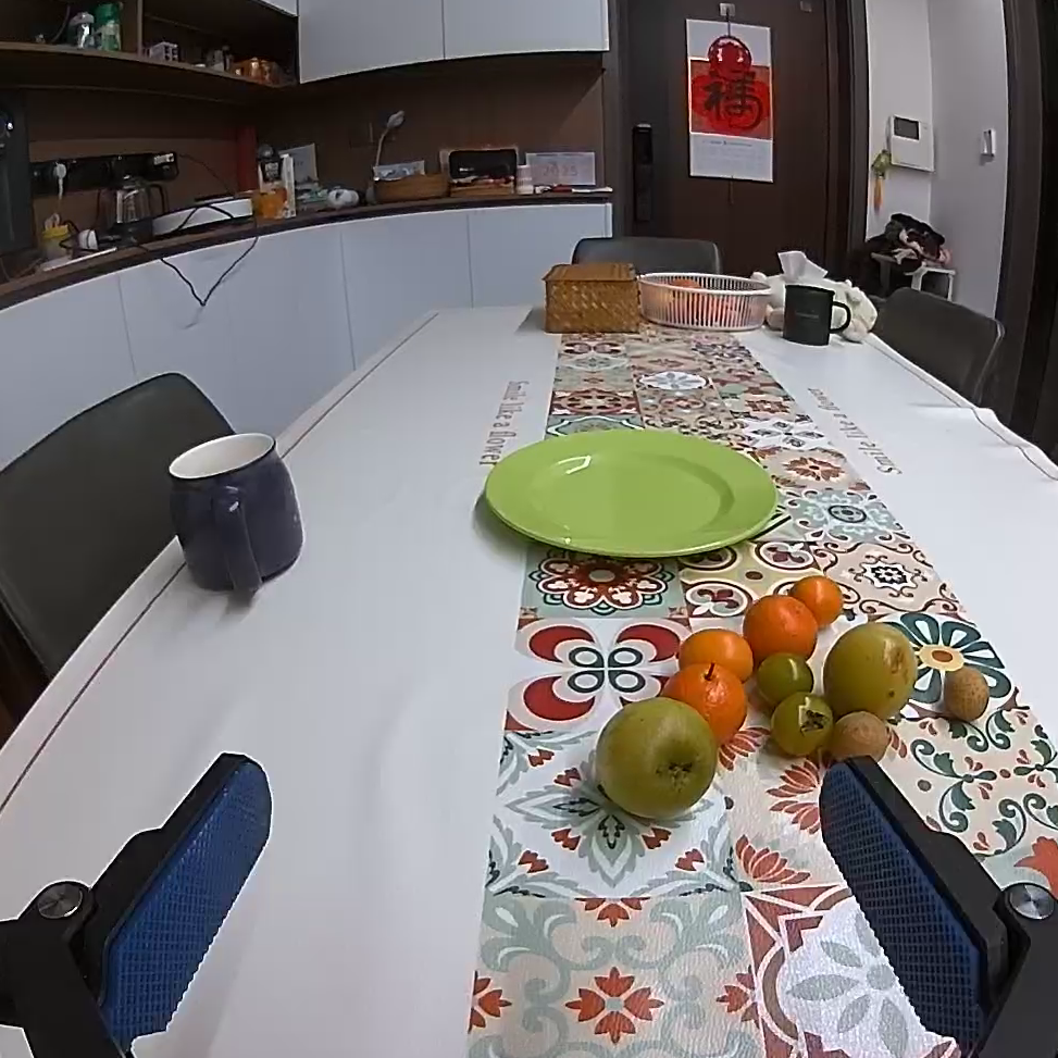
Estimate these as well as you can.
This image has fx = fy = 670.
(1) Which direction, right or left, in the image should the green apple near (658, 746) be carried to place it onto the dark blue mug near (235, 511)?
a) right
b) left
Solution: b
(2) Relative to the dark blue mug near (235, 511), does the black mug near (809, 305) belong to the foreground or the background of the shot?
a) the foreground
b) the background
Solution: b
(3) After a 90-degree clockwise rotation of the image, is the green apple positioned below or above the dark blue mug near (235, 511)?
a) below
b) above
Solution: a
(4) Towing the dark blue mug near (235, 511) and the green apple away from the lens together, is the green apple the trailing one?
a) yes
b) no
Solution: a
